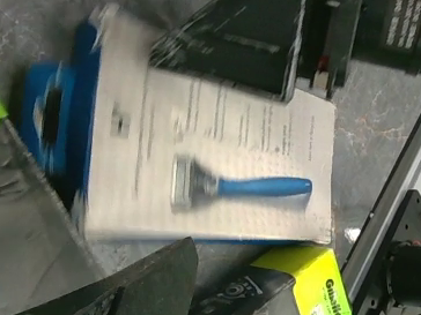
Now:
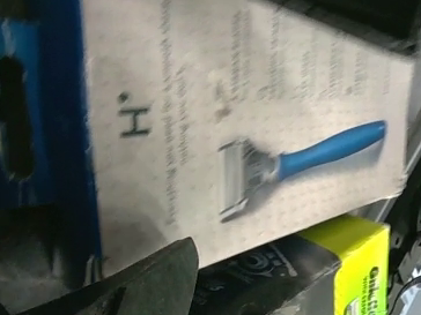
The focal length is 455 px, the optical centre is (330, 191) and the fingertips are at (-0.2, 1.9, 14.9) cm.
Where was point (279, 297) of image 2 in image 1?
[251, 308]
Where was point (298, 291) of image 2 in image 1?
[265, 302]
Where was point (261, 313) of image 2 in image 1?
out of view
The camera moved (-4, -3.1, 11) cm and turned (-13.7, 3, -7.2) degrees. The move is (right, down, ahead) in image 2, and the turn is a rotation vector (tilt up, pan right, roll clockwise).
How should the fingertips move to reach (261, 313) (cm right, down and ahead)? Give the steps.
Match in image 1: out of view, so can't triangulate
Estimated depth ≈ 17.3 cm
Right of the camera = (x - centre x) × depth / focal length = (261 - 330) × 17.3 / 455 = -2.6 cm
Down from the camera = (y - centre y) × depth / focal length = (313 - 191) × 17.3 / 455 = 4.6 cm
Offset = (right, down, depth) - fingertips = (-2.6, 4.6, 17.3) - (-0.2, 1.9, 14.9) = (-2.4, 2.7, 2.4) cm
Between the fingers? no
